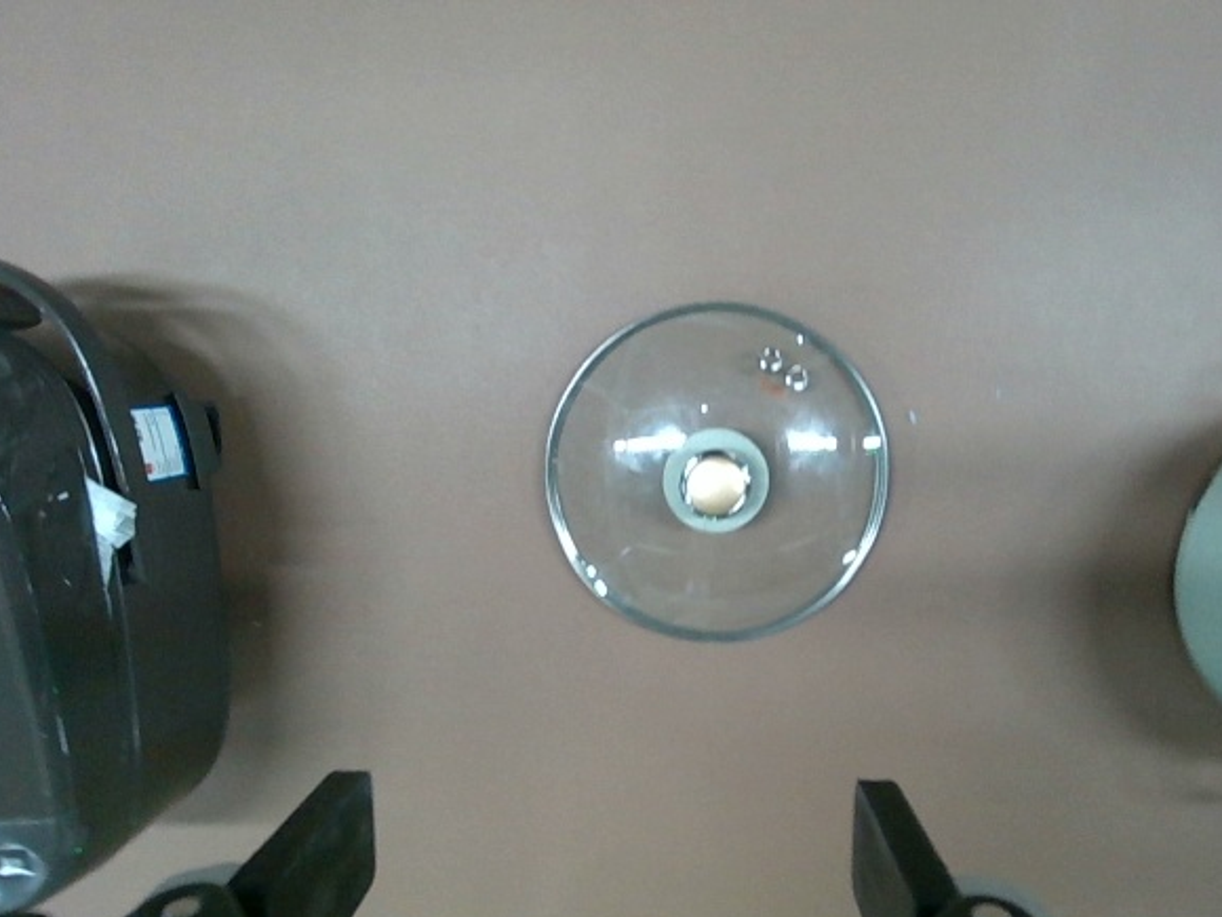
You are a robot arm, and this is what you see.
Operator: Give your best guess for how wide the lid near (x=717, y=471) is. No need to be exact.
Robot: 24 cm
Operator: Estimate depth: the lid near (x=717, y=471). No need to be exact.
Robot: 53 cm
